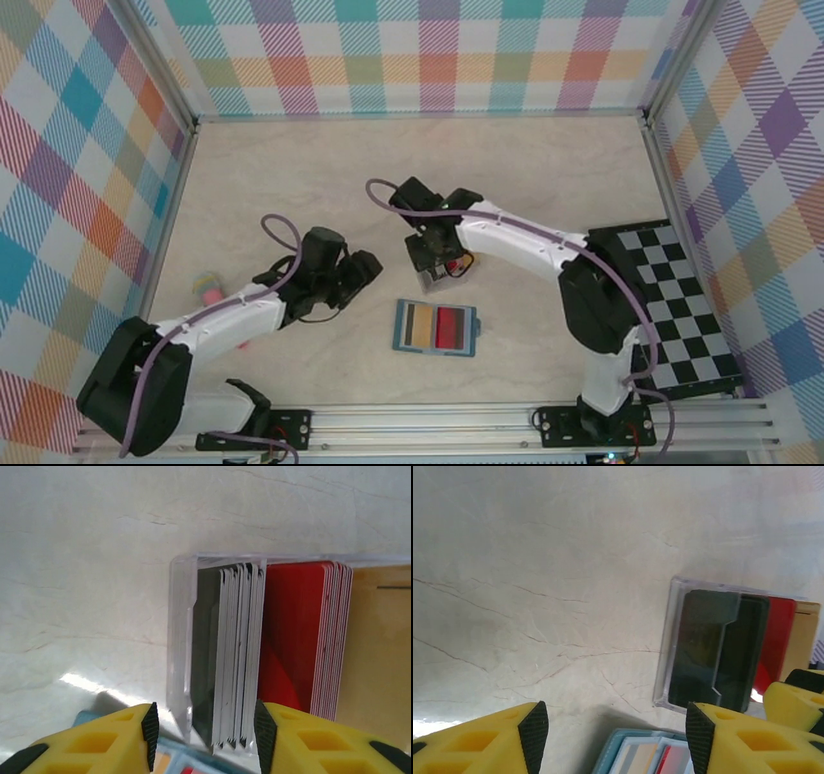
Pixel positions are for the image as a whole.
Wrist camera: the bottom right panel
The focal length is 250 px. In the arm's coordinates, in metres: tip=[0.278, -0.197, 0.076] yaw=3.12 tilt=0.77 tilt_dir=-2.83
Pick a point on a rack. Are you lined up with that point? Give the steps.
Rack: at (670, 652)
Where the gripper would land if it went straight down: (540, 667)
Error right in the image ≈ 0.106 m
Error up in the image ≈ -0.016 m, after correcting for the viewing angle (in raw pixels, the point is above the landing spot)
Image right, in the arm's axes = (cos(yaw), sin(yaw)) = (cos(3.12), sin(3.12)) = (-1.000, 0.022)
Image up, in the arm's axes = (-sin(yaw), cos(yaw)) = (-0.022, -1.000)
Move = error right · image right + error up · image up = 0.106 · (-1.000, 0.022) + (-0.016) · (-0.022, -1.000) = (-0.106, 0.018) m
New position = tip + move = (0.278, -0.197) + (-0.106, 0.018) = (0.172, -0.179) m
Length of the move = √((-0.106)² + 0.018²) = 0.108 m
Lined up (within 0.02 m)? 0.108 ≥ 0.02, so no
